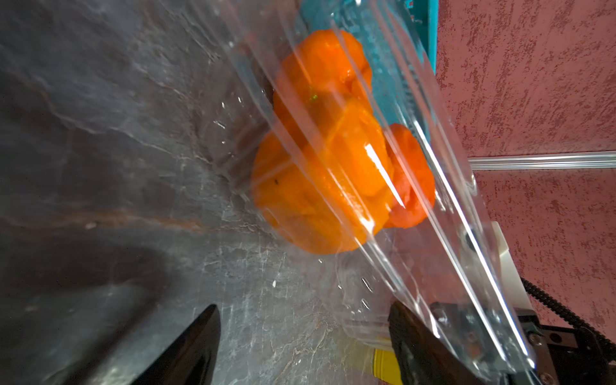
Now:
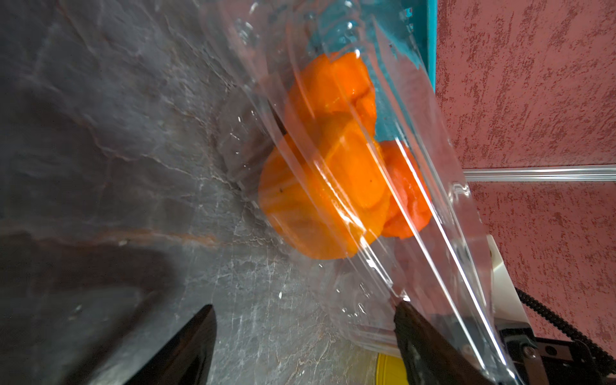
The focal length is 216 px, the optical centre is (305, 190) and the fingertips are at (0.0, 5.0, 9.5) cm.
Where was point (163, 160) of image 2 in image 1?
[137, 135]
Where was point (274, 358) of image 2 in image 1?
[269, 348]
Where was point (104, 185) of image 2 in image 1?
[65, 160]
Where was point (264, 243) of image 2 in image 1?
[256, 229]
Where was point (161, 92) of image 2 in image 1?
[132, 58]
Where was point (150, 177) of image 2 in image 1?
[122, 154]
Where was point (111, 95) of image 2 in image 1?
[69, 56]
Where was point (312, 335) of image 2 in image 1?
[309, 324]
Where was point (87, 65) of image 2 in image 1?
[36, 19]
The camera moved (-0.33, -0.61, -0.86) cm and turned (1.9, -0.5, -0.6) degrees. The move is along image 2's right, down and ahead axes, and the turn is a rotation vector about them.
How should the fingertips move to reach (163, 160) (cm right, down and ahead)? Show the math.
In image 1: (137, 135)
Lens distortion: small
Corrected for the turn = (137, 135) rotated by (-1.9, 0.5, 0.6) degrees = (142, 141)
Shift in x = 142 - 163 = -21 px
Pixels from centre = 142 - 305 = -163 px
Depth = (focal length * move right - pixels from centre * move ahead) / shift = (216 * (-0.33) - (-163) * (-0.86)) / (-21) = (-71.28 - 140.18) / (-21) = -211.46 / (-21) = 10.1 cm
Right of the camera = (x - centre x) * depth / focal length = (163 - 305) * 10.1 / 216 = -6.6 cm
Down from the camera = (y - centre y) * depth / focal length = (160 - 190) * 10.1 / 216 = -1.4 cm
Offset = (right, down, depth) - fingertips = (-6.6, -1.4, 10.1) - (0.0, 5.0, 9.5) = (-6.6, -6.4, 0.6) cm
Between the fingers? no
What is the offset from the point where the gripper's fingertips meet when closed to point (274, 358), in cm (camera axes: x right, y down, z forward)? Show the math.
In image 1: (269, 348)
Lens distortion: small
Corrected for the turn = (269, 348) rotated by (-1.9, 0.5, 0.6) degrees = (268, 359)
Shift in x = 268 - 274 = -6 px, too small to triangulate
Estimated depth ~ 17.3 cm
Right of the camera ~ -2.5 cm
Down from the camera ~ 12.6 cm
Offset = (right, down, depth) - fingertips = (-2.5, 12.6, 17.3) - (0.0, 5.0, 9.5) = (-2.5, 7.6, 7.8) cm
Between the fingers? no
